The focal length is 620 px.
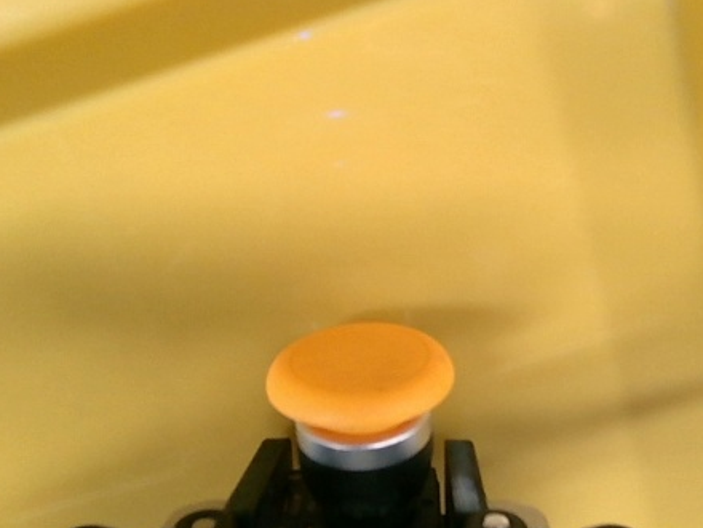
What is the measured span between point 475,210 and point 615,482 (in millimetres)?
89

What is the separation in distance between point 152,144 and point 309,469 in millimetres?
78

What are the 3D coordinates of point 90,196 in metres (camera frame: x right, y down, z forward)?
(-0.059, -0.015, 0.143)

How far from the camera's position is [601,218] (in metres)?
0.146

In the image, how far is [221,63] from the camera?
0.135m

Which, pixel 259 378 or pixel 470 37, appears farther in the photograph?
pixel 259 378

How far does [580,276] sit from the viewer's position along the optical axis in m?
0.150

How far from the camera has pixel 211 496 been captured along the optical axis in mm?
167

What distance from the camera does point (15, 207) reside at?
144 millimetres

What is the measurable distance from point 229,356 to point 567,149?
0.096 m

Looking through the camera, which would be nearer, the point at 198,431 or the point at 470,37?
the point at 470,37

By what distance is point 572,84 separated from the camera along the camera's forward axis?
0.450 ft

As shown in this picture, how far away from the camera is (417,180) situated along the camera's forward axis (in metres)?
0.143

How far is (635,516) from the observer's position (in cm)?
17.1

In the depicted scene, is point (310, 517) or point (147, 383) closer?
point (310, 517)

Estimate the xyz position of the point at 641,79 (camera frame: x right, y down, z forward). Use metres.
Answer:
(0.067, -0.042, 0.137)

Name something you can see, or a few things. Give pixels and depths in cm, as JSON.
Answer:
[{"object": "tray floor", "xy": [119, 280], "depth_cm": 14.9}, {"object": "cap", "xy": [358, 376], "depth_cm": 12.2}]
